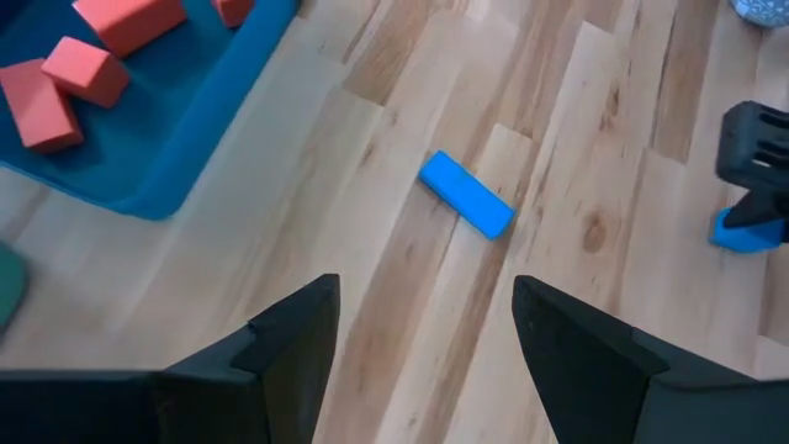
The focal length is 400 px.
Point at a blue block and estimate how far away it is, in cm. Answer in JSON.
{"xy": [445, 176], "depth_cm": 29.9}
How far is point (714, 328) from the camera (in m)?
0.32
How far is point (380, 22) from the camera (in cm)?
33.9
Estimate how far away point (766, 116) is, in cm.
23.2
